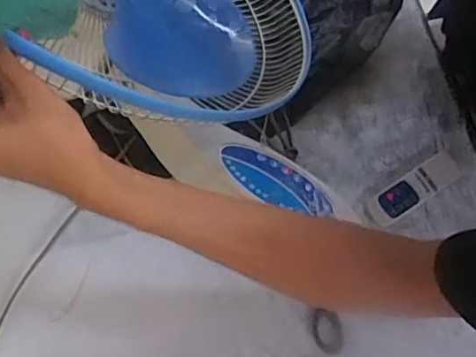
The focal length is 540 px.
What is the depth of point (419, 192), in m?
0.606
